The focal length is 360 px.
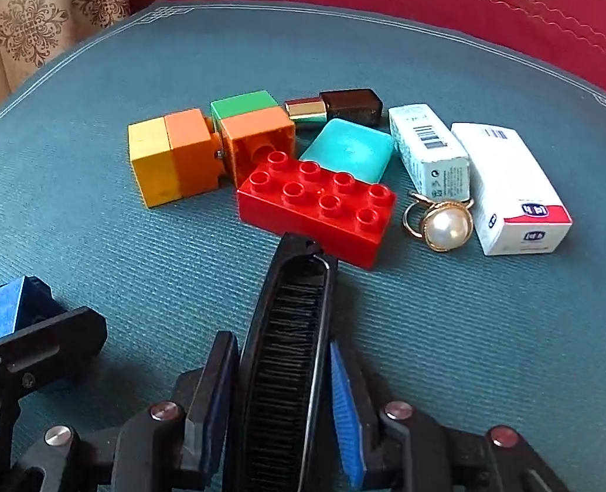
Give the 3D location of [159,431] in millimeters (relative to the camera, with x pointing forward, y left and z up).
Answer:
(72, 33, -44)

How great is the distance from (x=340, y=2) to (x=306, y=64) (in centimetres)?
30.5

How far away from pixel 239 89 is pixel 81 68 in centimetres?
23.2

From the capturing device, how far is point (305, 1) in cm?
49.6

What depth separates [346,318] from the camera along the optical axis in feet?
0.497

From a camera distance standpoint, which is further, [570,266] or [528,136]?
[528,136]

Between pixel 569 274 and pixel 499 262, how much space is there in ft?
0.167

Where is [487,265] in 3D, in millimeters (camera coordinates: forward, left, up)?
(170, -95, -10)

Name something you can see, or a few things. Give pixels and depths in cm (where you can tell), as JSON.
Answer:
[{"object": "pearl ring", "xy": [445, 226]}, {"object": "red brick", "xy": [316, 209], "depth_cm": 16.1}, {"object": "green-orange brick", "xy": [252, 127]}, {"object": "yellow-orange brick", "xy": [164, 157]}, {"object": "black comb", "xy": [287, 320]}, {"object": "teal case", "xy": [349, 150]}]

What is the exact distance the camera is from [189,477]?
0.066 meters

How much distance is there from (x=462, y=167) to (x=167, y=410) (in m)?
0.176

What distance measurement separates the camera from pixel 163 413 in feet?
0.259

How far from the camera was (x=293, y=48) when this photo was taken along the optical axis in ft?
1.056

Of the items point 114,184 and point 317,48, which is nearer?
point 114,184

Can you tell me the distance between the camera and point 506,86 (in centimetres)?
29.6

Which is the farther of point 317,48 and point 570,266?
point 317,48

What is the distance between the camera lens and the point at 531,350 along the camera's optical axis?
0.139m

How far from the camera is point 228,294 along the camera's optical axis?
0.153m
